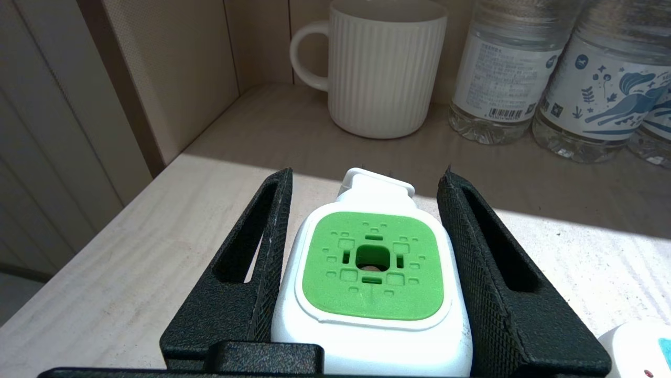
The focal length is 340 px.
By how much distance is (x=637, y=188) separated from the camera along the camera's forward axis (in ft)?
0.820

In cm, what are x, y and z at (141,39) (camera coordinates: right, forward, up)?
(-12.2, 21.0, 9.6)

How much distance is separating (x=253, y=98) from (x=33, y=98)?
1.395 feet

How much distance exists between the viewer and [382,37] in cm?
23.7

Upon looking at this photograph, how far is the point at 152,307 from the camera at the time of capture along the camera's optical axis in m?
0.169

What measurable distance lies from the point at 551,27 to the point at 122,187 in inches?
26.59

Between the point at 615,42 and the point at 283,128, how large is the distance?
0.242 metres

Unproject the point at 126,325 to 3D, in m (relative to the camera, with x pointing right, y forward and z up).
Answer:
(-0.101, 0.162, -0.062)

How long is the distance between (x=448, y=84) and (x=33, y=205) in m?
0.847

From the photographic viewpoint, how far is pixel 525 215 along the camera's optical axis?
0.226 m

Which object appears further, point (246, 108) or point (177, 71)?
point (246, 108)

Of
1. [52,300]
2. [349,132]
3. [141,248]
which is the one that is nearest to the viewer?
[52,300]

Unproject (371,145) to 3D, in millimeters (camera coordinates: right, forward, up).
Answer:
(29, 284, 41)

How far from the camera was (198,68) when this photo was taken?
0.889 ft

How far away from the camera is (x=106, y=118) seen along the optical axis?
520 millimetres

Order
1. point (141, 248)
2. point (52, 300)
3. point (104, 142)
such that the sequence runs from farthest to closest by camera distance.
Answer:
point (104, 142)
point (141, 248)
point (52, 300)

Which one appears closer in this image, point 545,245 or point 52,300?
point 52,300

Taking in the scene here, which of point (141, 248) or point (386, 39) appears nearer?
point (141, 248)

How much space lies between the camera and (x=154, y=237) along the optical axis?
0.202 metres

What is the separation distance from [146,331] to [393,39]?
0.749 feet

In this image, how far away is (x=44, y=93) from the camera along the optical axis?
50.8 centimetres

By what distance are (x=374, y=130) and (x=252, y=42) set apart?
0.161 m

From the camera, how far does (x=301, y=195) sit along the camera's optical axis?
0.770 feet
